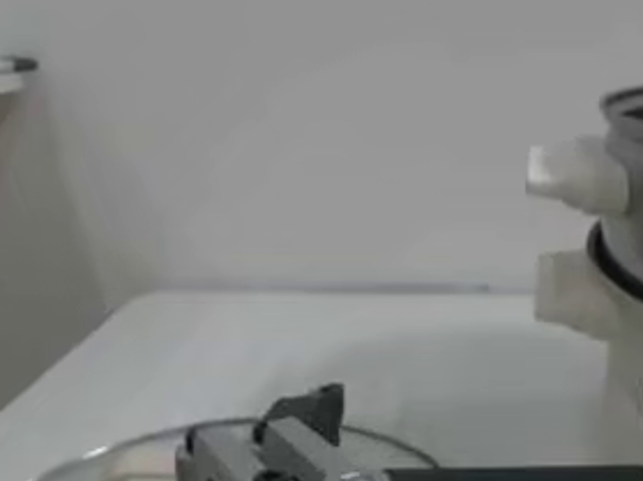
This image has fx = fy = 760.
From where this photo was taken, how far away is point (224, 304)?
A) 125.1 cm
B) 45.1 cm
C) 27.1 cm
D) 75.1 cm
D)
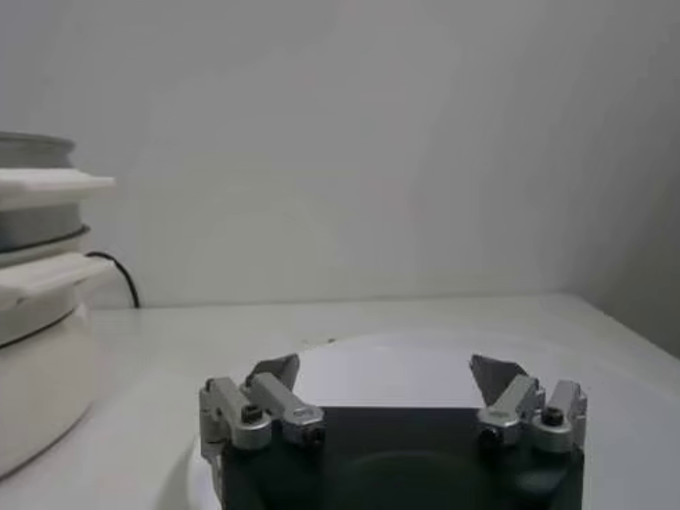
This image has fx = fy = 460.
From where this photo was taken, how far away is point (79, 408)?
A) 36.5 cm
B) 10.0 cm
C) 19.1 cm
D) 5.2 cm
A)
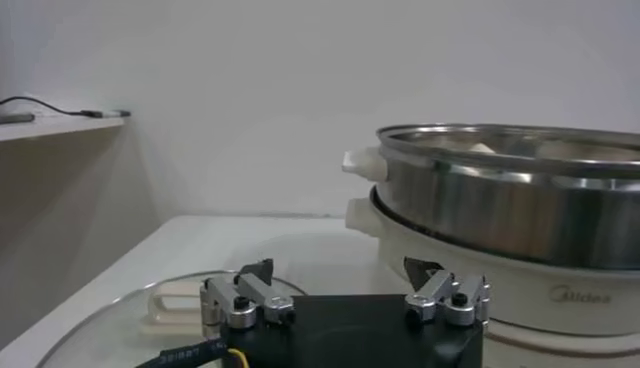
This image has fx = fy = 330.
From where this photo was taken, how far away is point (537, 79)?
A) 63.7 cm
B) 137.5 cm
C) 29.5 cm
A)
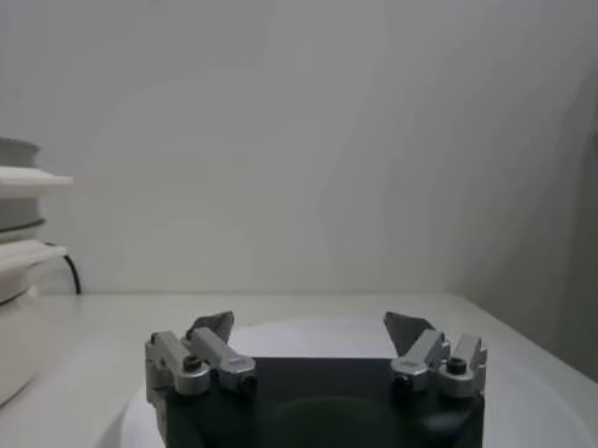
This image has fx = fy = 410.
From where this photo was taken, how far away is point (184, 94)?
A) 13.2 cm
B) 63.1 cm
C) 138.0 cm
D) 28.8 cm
B)
